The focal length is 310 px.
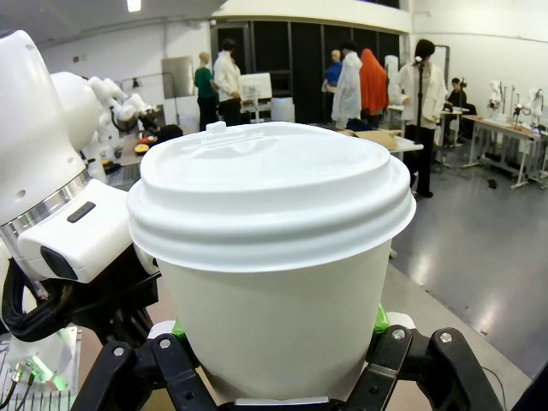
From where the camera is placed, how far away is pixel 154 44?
16.589 feet

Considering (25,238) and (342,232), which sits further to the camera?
(25,238)

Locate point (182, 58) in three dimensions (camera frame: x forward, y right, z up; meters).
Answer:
(5.388, -1.765, 2.984)

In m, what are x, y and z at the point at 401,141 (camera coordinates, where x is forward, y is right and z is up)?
(1.969, 0.868, 0.480)

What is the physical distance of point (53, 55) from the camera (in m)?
4.292

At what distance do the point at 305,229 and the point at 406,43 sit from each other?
335.16 inches

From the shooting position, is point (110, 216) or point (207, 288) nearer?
point (207, 288)

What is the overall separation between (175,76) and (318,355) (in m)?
6.314

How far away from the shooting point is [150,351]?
0.325 feet

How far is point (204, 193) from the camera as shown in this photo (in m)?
0.066

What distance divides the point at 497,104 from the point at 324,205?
17.318 ft

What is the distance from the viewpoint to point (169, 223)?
0.068 m

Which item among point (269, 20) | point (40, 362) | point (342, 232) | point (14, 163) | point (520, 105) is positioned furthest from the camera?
point (269, 20)

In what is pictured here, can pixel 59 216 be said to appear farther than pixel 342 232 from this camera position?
Yes

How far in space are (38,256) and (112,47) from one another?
6.266 metres

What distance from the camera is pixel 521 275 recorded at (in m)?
1.860

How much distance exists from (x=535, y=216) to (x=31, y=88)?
13.179 feet

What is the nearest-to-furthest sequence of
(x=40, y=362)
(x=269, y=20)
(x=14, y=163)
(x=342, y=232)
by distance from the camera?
(x=342, y=232) → (x=14, y=163) → (x=40, y=362) → (x=269, y=20)

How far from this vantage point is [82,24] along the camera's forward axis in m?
3.909

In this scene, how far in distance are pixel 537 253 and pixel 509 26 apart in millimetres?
4471

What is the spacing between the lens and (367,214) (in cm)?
6.8

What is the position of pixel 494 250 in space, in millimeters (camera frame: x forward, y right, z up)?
(2199, 1902, -330)

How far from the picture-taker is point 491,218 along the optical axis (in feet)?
8.867
